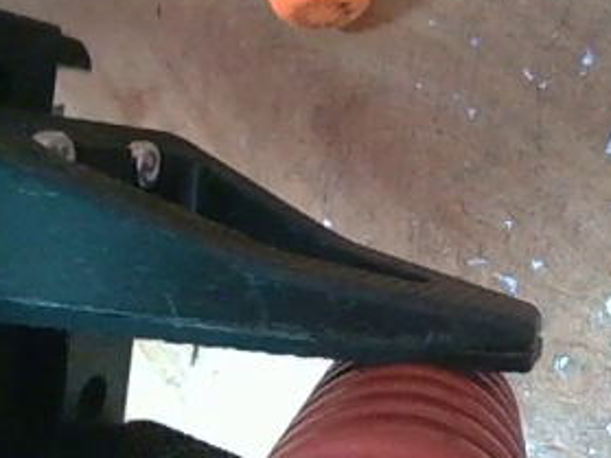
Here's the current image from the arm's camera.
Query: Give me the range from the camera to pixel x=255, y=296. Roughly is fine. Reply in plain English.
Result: Estimated at 0.09 m.
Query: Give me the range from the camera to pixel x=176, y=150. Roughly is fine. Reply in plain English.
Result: Estimated at 0.13 m.
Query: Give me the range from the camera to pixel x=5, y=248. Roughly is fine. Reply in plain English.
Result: Estimated at 0.09 m.
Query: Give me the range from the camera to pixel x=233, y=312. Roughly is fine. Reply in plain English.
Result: Estimated at 0.09 m.
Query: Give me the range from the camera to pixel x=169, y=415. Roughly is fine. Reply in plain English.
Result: Estimated at 0.30 m.
